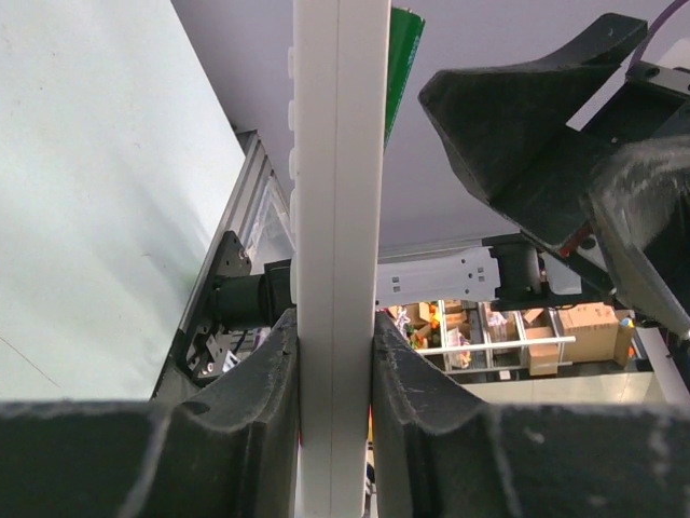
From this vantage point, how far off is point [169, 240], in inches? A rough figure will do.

19 inches

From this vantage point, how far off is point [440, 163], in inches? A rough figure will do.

29 inches

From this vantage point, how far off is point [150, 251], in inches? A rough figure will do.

18 inches

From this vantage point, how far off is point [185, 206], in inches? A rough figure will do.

20 inches

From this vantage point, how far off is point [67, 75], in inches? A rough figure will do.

15 inches

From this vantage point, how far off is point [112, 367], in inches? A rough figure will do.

15 inches

